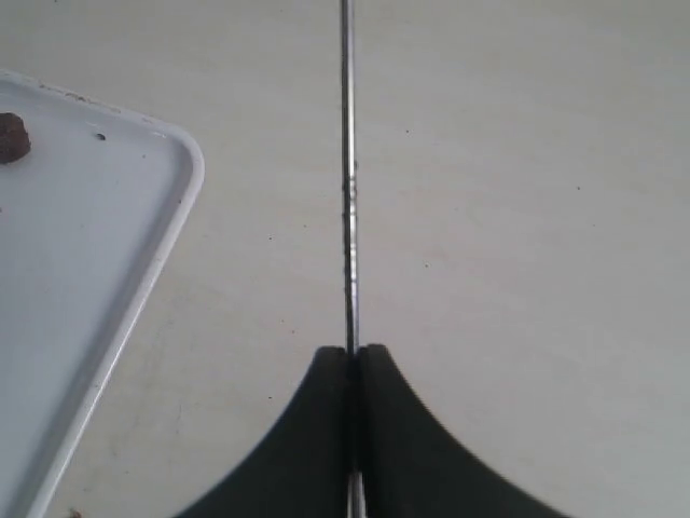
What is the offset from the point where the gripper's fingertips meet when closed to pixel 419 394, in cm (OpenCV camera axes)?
(3.8, 4.6, 15.3)

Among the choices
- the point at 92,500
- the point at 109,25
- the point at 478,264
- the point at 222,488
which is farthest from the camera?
the point at 109,25

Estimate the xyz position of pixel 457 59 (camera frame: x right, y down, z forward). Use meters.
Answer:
(0.073, -0.114, 0.341)

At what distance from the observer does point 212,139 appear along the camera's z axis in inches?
12.52

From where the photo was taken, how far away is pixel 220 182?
0.31 metres

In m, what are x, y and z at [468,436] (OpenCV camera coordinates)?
(0.062, 0.099, 0.267)

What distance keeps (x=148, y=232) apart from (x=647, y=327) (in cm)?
27.6

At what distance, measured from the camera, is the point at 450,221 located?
305 mm

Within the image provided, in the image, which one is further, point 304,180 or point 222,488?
point 304,180

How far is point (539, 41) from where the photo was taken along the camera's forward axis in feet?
1.14

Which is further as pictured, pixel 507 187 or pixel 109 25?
pixel 109 25

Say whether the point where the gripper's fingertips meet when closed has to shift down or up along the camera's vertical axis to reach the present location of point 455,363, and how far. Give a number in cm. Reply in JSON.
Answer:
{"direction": "down", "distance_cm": 3.2}

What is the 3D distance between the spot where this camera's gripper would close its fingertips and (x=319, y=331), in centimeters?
16.3

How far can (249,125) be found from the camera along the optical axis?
1.056ft

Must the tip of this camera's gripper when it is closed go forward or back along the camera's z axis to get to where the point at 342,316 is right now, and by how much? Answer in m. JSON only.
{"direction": "forward", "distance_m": 0.166}

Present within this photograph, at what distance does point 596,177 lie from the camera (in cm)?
31.6

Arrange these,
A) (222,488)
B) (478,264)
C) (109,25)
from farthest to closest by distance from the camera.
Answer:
(109,25)
(478,264)
(222,488)

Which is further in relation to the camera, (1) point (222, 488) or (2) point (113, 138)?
(2) point (113, 138)

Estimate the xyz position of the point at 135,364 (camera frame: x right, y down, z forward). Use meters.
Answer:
(-0.106, 0.064, 0.274)

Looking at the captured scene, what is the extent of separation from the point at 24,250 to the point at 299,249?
0.15m

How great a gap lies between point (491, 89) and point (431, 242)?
4.34 inches

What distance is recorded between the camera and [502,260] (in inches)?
11.71

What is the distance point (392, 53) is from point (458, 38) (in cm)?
4.5

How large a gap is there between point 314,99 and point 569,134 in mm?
157

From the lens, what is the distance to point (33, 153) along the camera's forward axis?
0.31 meters

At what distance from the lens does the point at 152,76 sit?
1.087 feet

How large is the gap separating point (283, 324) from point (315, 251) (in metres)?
0.04
